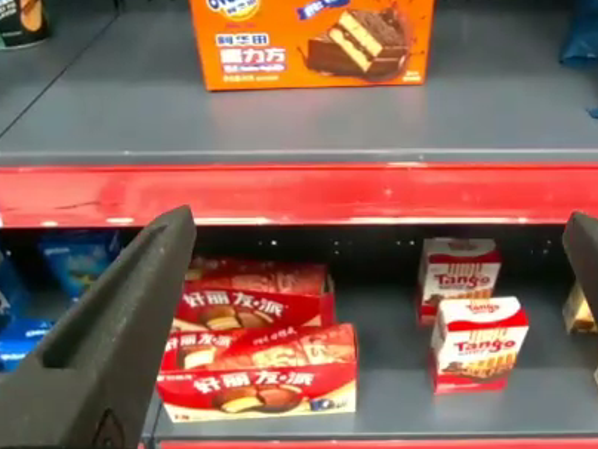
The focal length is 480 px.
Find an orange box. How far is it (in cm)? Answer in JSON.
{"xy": [311, 28], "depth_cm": 34.8}
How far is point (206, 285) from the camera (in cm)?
59.6
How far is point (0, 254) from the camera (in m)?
0.650
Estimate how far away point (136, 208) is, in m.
0.311
